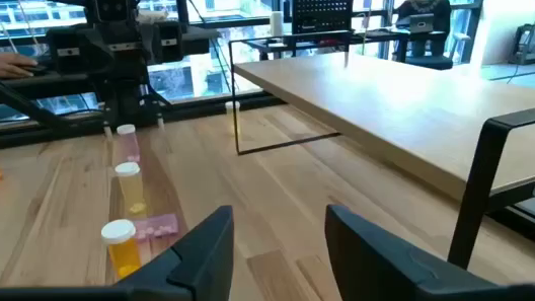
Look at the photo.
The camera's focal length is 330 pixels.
<question>How far away is the white cap at pixel 118,231 from the hand's fingertips?</question>
<answer>8.2 inches</answer>
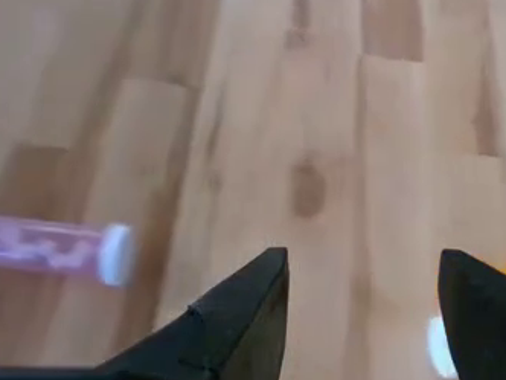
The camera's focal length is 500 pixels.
<question>How far away is the white cap at pixel 116,254 from the hand's fingertips?</question>
<answer>5.7 inches</answer>
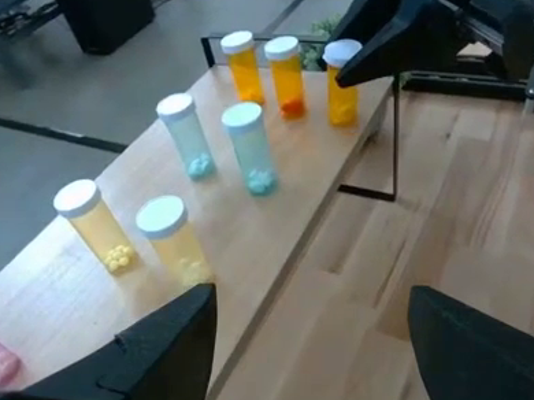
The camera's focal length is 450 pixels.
<question>How far away is the yellow bottle at pixel 342,48 from the hand's fingertips?</question>
<answer>10.1 inches</answer>
